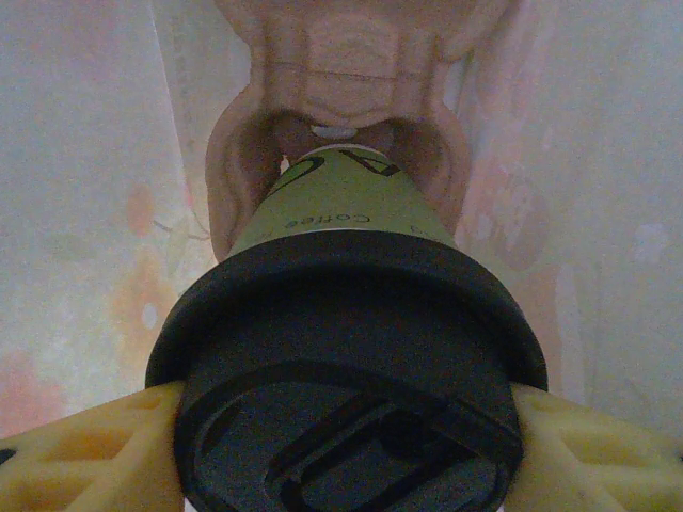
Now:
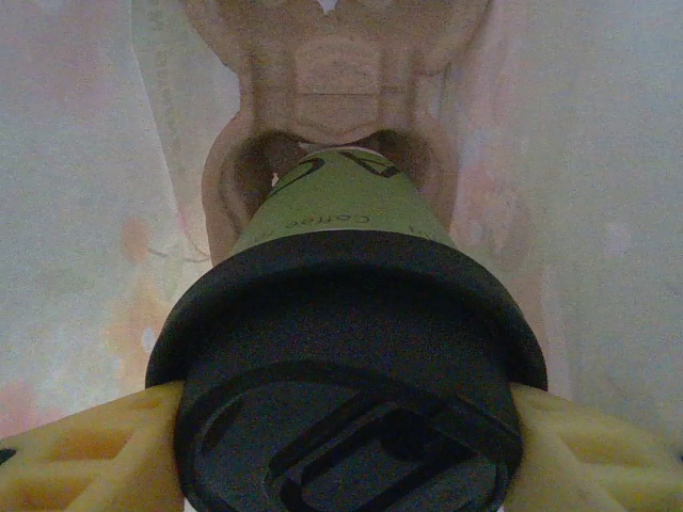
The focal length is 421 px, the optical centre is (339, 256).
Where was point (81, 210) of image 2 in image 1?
[87, 176]
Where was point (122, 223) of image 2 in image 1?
[128, 192]
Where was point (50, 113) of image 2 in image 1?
[59, 72]
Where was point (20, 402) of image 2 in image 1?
[18, 371]
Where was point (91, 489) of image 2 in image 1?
on the gripper
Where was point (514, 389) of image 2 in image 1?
on the gripper
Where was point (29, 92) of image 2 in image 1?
[37, 47]
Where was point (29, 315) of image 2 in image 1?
[30, 283]
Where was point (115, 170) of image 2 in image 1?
[124, 135]
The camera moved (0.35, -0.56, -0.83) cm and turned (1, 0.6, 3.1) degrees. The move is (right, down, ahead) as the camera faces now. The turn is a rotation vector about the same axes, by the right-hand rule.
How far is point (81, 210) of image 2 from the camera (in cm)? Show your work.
Same point in image 1: (87, 176)
Lens distortion: small
With the camera's turn undone = (87, 176) rotated by (-1, -0.6, -3.1) degrees = (78, 197)
Shift in y = 197 − 210 = -13 px
Pixels from centre = 197 − 256 = -59 px
Depth = (focal length × move down − pixels from centre × move ahead) / shift = (421 × (-0.56) − (-59) × (-0.83)) / (-13) = (-235.76 − 48.97) / (-13) = -284.73 / (-13) = 21.9 cm
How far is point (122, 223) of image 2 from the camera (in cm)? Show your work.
Same point in image 1: (128, 192)
Lens distortion: small
With the camera's turn undone = (128, 192) rotated by (-1, -0.6, -3.1) degrees = (120, 211)
Shift in y = 211 − 223 = -12 px
Pixels from centre = 211 − 256 = -45 px
Depth = (focal length × move down − pixels from centre × move ahead) / shift = (421 × (-0.56) − (-45) × (-0.83)) / (-12) = (-235.76 − 37.35) / (-12) = -273.11 / (-12) = 22.8 cm
